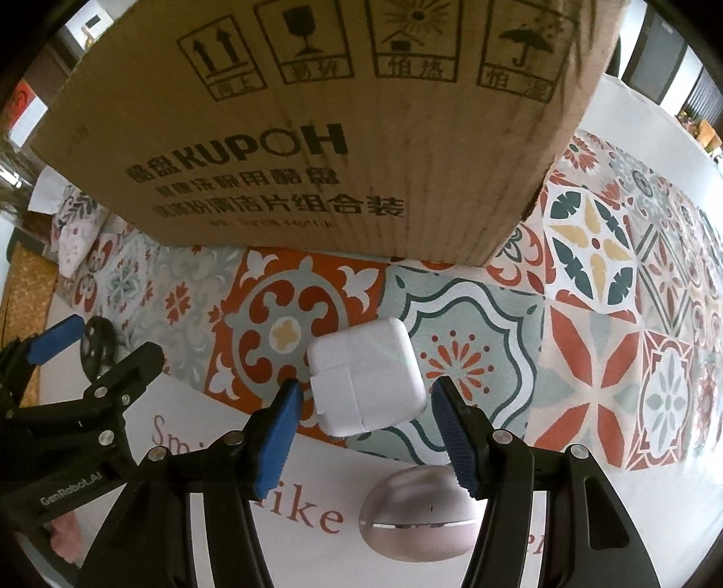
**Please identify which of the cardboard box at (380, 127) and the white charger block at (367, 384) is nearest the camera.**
cardboard box

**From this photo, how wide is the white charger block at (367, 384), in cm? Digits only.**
4

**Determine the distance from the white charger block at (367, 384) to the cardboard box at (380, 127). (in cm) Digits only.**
9

